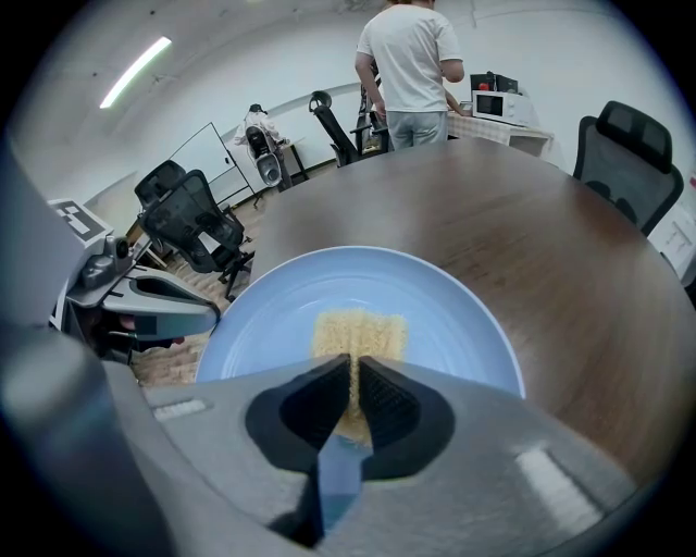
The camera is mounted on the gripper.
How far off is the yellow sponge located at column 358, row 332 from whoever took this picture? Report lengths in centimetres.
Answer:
12.0 centimetres
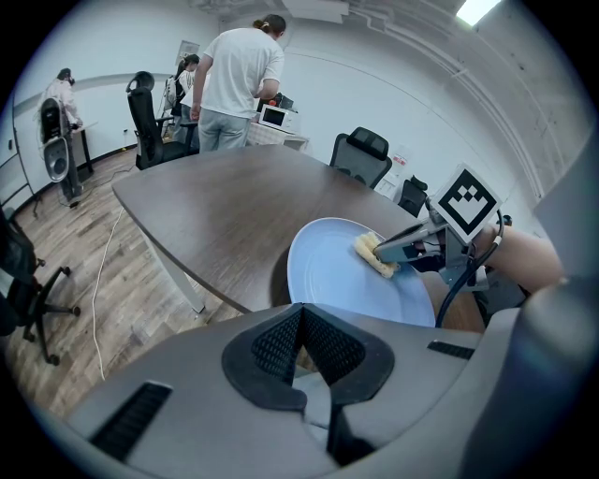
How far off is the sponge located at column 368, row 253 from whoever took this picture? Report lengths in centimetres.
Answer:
22.8 centimetres
